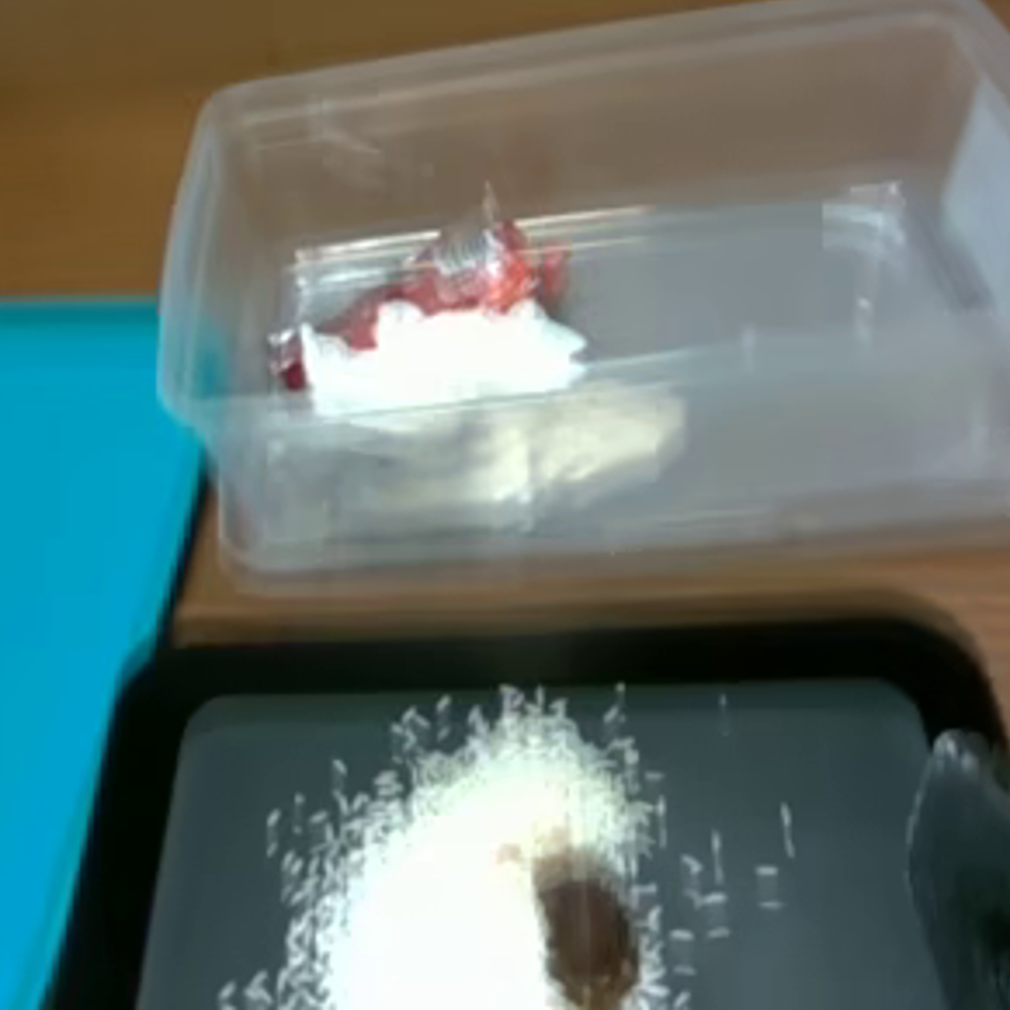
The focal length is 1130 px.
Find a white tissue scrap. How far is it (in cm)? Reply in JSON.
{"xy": [452, 355], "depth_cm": 44.6}
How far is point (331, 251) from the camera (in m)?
0.544
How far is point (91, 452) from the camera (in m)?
0.499
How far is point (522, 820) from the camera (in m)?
0.356
